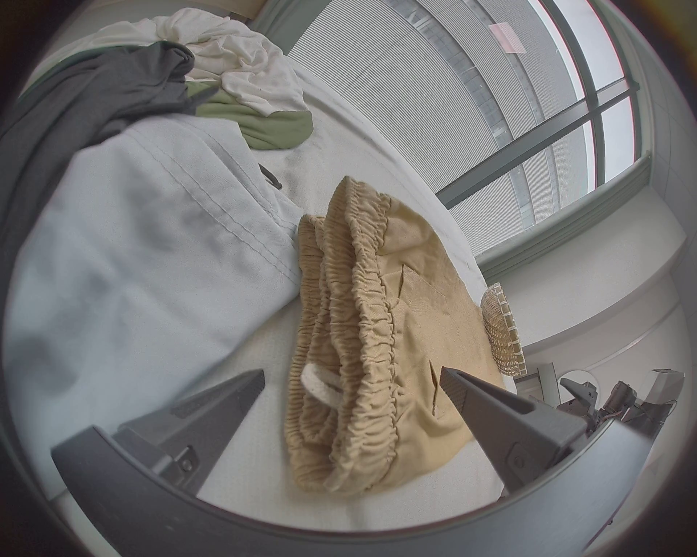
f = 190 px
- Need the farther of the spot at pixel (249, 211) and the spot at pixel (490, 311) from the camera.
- The spot at pixel (490, 311).
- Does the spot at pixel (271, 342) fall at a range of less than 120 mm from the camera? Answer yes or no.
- Yes.
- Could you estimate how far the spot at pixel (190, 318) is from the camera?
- 59 mm.
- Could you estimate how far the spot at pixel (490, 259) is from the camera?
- 1475 mm.
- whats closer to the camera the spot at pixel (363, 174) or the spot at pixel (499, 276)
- The spot at pixel (363, 174).
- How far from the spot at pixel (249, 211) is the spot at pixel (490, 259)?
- 1945 mm.
